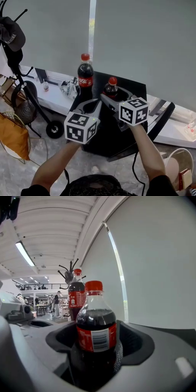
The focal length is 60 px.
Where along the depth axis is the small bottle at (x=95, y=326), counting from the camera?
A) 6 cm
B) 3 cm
A)
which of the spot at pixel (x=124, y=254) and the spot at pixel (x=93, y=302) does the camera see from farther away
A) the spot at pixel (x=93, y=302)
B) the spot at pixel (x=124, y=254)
B)
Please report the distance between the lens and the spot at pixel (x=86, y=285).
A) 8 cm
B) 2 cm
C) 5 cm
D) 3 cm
A)
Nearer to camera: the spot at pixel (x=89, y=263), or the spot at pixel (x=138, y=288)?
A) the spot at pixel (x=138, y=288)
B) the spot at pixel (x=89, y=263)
A)
